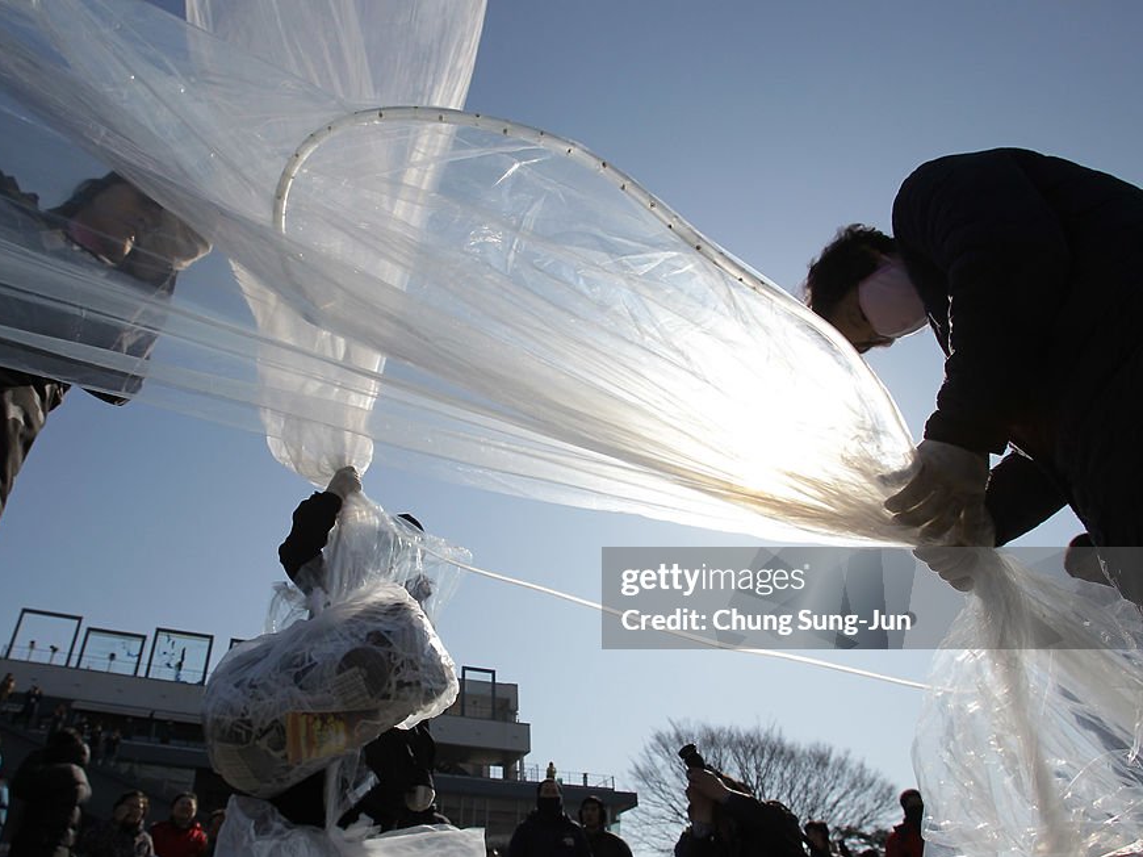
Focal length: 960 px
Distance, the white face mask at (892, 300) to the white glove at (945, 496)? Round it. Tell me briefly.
Around 0.5 metres, point to point.
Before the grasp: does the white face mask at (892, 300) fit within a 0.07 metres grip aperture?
No.
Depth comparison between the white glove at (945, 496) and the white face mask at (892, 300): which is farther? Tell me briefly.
The white face mask.
